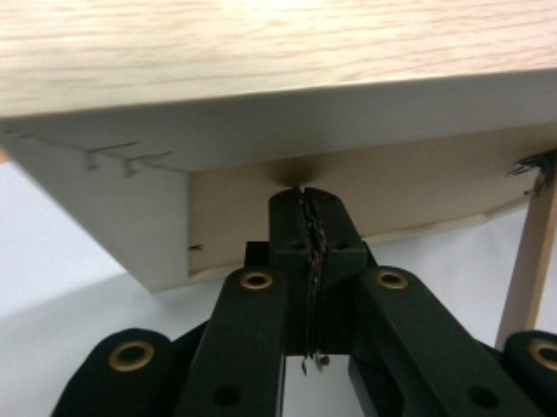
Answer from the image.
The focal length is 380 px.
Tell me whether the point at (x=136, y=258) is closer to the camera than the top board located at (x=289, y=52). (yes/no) No.
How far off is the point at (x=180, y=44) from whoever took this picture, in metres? 0.070m.
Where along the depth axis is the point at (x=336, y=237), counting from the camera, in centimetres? 8.4cm.
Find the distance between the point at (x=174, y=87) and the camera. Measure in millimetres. 68mm.
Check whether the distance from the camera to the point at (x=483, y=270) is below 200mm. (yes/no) No.
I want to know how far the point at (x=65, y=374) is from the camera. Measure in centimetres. 19.0cm.
